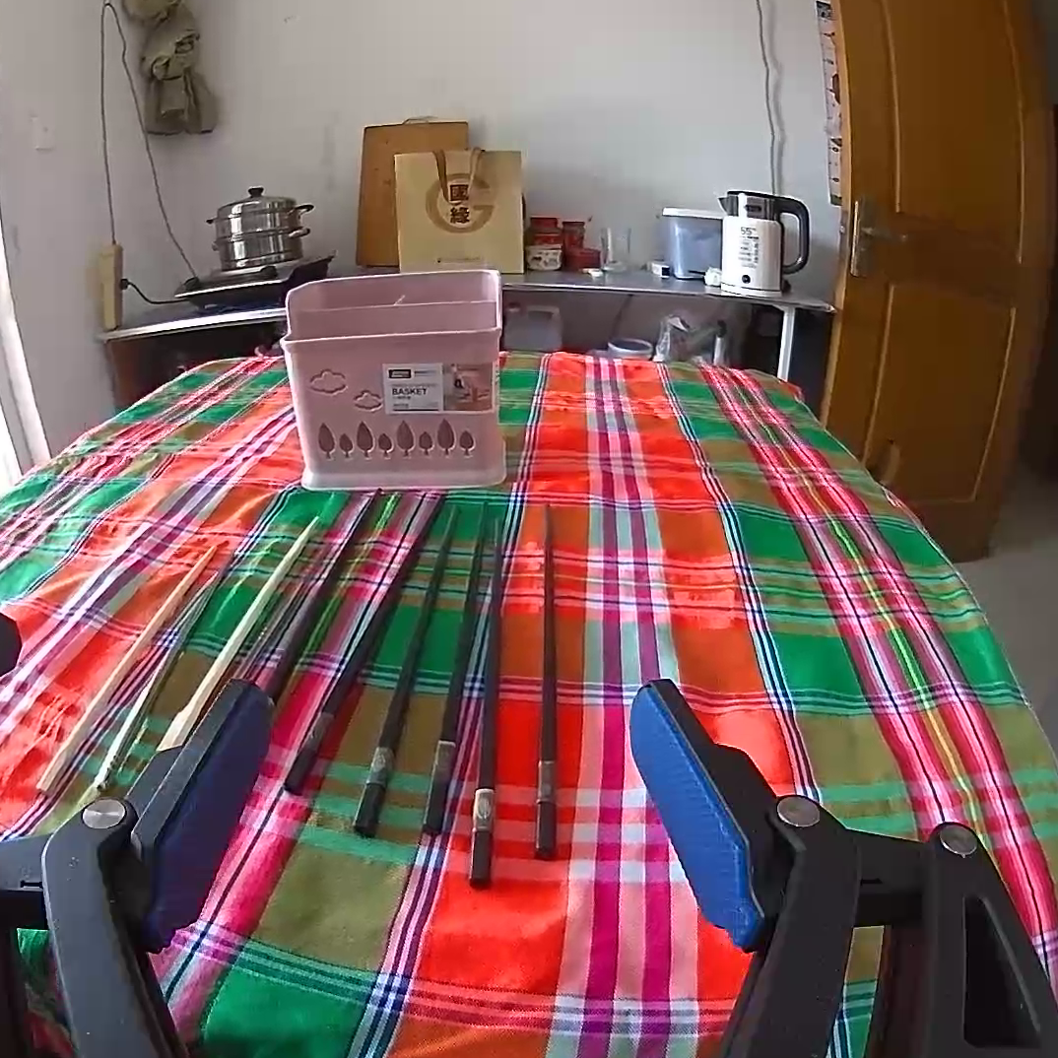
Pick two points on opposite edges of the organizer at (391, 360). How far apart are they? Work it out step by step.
True size ~ 13.9 cm
Edge pixels: (290, 383), (496, 378)
Size in pixels = sqrt((496 - 290)**2 + (383 - 378)**2) = 206 px
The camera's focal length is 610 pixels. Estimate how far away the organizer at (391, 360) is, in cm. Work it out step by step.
Depth = focal length * true size / size in pixels = 610 * 13.9 / 206 = 41.2 cm
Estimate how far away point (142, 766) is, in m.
0.22
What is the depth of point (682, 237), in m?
1.31
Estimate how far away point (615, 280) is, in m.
1.29
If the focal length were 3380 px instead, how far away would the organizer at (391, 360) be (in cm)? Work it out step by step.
Depth = focal length * true size / size in pixels = 3380 * 13.9 / 206 = 228.1 cm
